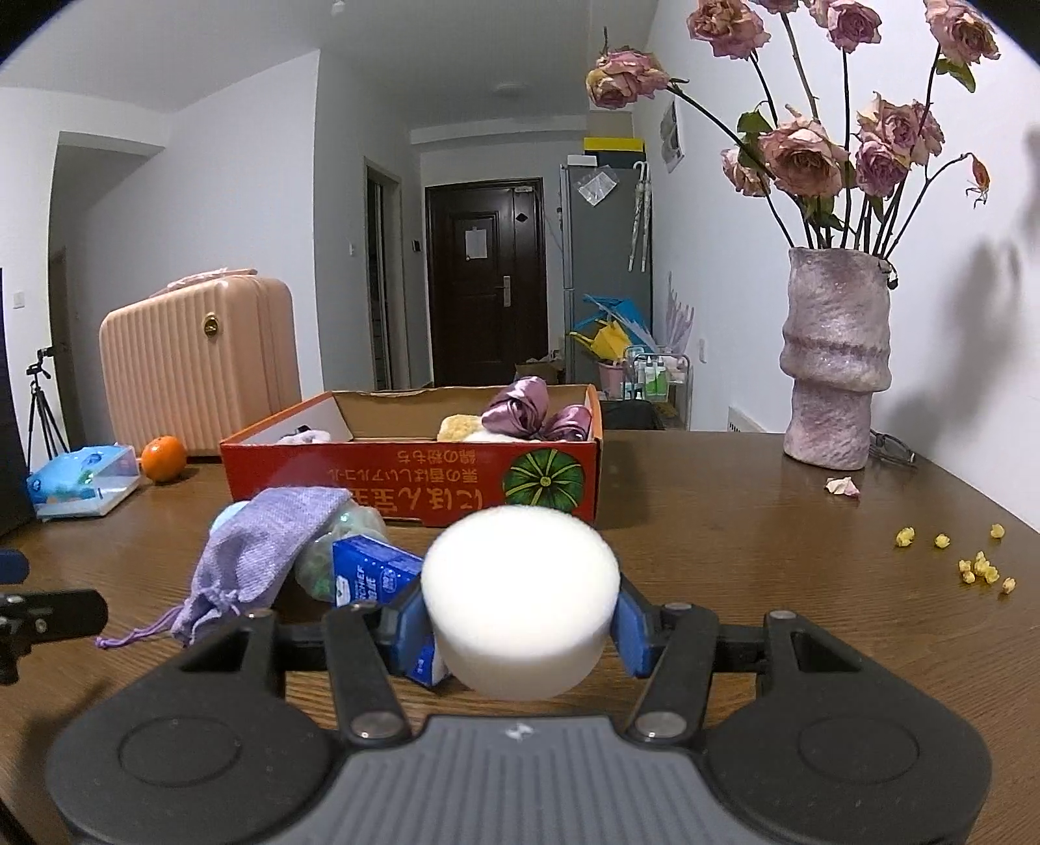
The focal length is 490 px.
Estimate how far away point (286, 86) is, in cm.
204.2
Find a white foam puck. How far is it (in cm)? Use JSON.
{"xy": [519, 602], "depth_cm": 11.3}
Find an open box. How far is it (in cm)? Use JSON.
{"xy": [416, 478], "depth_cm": 35.5}
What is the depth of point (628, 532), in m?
0.355
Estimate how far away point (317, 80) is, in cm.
204.4
